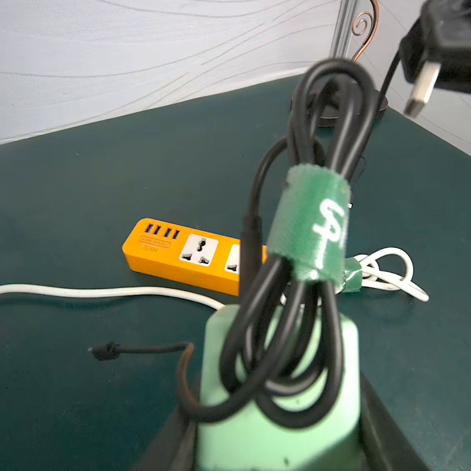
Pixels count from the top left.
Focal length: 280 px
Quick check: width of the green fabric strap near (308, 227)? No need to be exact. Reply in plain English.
Roughly 0.02 m.
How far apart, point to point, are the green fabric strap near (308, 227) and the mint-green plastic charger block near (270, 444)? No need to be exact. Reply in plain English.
I get 0.05 m.
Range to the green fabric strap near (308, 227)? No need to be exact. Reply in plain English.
Maybe 0.07 m.
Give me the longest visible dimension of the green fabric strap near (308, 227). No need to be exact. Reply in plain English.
Best guess, 0.03 m.
